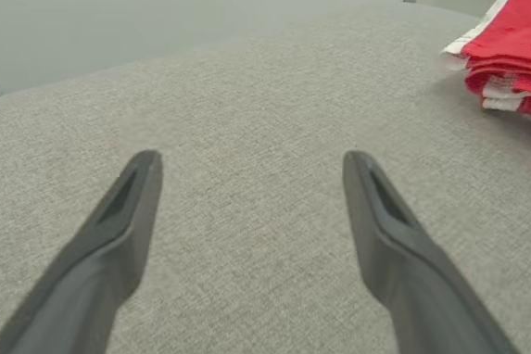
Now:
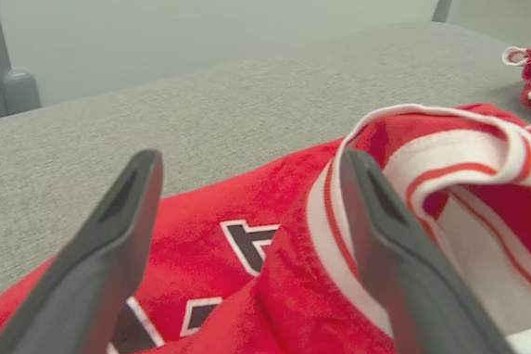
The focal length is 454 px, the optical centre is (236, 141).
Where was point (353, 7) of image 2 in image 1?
[319, 4]
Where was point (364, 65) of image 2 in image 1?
[321, 37]
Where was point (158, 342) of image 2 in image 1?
hidden
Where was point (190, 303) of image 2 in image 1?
hidden
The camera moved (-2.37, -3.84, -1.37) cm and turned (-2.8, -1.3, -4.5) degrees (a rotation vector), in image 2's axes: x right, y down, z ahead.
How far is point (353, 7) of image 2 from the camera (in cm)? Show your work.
Same point in image 1: (319, 4)
Lens distortion: small
Without the rotation = (319, 4) rotated by (2.8, 1.3, 4.5) degrees = (343, -14)
Parallax in y = -14 - 7 = -21 px
Pixels from centre = -14 - 141 = -155 px
Depth = (focal length * move down - pixels from centre * move ahead) / parallax = (454 * (-3.84) - (-155) * (-1.37)) / (-21) = (-1743.36 - 212.35) / (-21) = -1955.71 / (-21) = 93.1 cm
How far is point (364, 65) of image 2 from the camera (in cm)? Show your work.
Same point in image 1: (321, 37)
Lens distortion: small
Without the rotation = (321, 37) rotated by (2.8, 1.3, 4.5) degrees = (342, 20)
Parallax in y = 20 - 65 = -45 px
Pixels from centre = 20 - 141 = -121 px
Depth = (focal length * move down - pixels from centre * move ahead) / parallax = (454 * (-3.84) - (-121) * (-1.37)) / (-45) = (-1743.36 - 165.77) / (-45) = -1909.13 / (-45) = 42.4 cm
